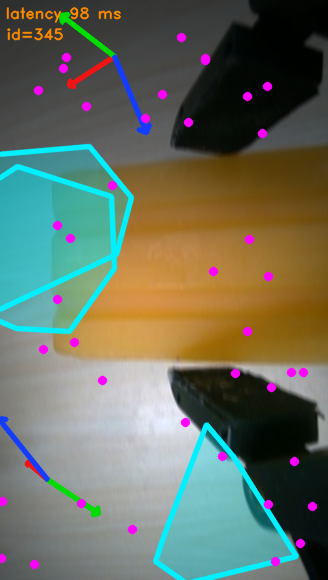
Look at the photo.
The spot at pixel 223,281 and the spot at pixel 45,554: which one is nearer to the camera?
Should be the spot at pixel 223,281.
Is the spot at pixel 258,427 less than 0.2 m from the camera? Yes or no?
Yes
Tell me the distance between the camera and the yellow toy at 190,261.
Around 0.102 m.
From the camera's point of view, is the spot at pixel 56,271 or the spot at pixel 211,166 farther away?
The spot at pixel 56,271 is the more distant one.
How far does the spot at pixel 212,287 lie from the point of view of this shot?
Around 0.101 m.
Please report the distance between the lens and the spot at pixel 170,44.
Looks like 0.193 m.
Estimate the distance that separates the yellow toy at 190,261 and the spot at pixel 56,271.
0.051 m
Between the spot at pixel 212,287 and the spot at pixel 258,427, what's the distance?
Just about 0.048 m.
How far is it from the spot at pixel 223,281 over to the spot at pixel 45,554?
About 0.236 m apart.
